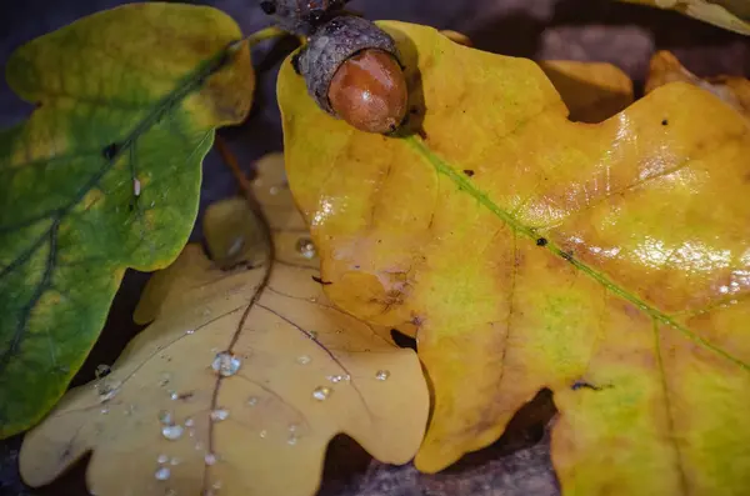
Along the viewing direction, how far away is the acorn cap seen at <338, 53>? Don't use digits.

eighteen centimetres

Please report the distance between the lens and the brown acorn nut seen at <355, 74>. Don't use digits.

seventeen centimetres

